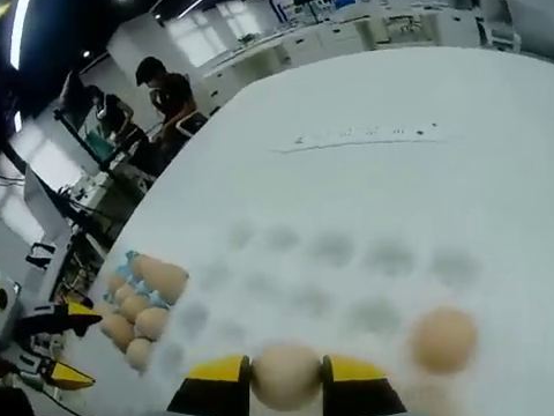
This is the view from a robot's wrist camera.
| farther item, the spot at pixel [443, 79] vs the spot at pixel [477, 133] | the spot at pixel [443, 79] |
| depth to the spot at pixel [351, 393] | 2.4 inches |
| line length the spot at pixel [477, 133] to the spot at pixel [351, 393] | 14.2 inches |
| nearer the camera, the spot at pixel [126, 206] or the spot at pixel [252, 54] | the spot at pixel [126, 206] |
| true distance the spot at pixel [126, 206] to the spot at pixel [252, 54] | 98.9 inches |
| the spot at pixel [122, 342] depth estimate | 8.9 inches |
| depth of the spot at pixel [282, 267] | 8.4 inches |
| Distance (the spot at pixel [122, 342], the spot at pixel [443, 79]) | 28.6 inches |
